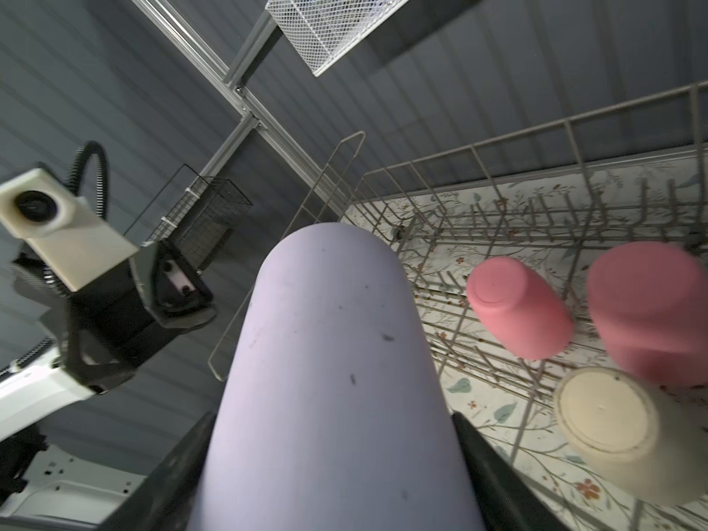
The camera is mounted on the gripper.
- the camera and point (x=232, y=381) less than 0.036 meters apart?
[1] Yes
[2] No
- [2]
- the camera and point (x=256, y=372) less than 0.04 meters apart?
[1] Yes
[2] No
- [2]
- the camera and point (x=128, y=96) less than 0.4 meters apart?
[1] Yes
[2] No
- [2]
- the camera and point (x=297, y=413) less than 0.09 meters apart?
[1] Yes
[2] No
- [1]
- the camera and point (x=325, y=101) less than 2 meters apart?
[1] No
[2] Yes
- [2]
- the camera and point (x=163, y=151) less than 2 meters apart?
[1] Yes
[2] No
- [1]
